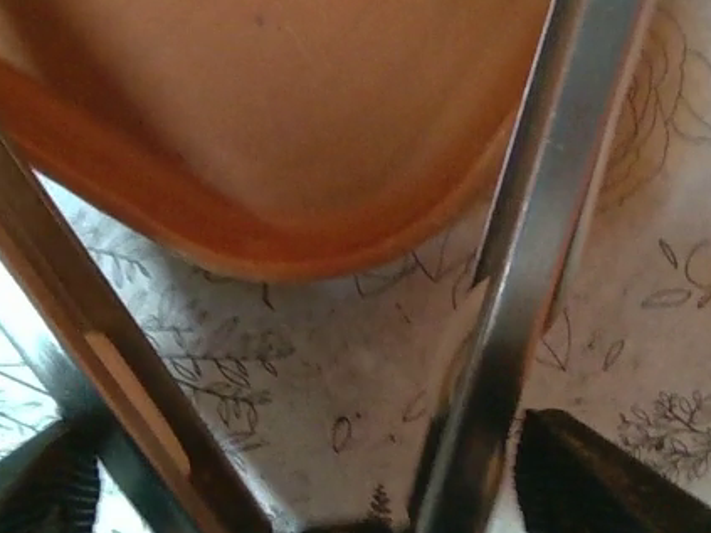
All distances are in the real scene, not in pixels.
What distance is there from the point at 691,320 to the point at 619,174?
0.028m

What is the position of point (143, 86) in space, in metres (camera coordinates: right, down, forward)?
(-0.034, -0.029, 0.100)

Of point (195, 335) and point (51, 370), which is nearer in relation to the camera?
point (51, 370)

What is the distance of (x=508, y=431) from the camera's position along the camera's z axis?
0.310 feet

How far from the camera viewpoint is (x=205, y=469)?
100 millimetres

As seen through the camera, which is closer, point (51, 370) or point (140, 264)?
point (51, 370)

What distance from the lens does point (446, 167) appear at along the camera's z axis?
104 mm

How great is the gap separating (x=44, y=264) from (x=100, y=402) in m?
0.020

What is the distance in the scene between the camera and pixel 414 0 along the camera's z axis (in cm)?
10.0

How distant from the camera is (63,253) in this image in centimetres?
8.9

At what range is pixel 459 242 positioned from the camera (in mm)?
112

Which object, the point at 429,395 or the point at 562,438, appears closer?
the point at 562,438

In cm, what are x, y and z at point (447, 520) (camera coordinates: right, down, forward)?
(1.3, 3.6, 9.8)

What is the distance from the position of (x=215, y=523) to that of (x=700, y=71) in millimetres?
103

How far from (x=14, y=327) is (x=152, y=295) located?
3.1cm

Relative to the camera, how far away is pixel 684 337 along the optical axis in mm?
117

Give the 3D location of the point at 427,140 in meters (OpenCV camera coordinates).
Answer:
(0.011, -0.020, 0.105)

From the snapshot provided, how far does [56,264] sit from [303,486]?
6.0cm

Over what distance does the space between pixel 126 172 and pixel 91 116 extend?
0.036 feet

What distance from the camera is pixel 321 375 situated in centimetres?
11.5

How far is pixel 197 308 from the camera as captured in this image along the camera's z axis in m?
0.111
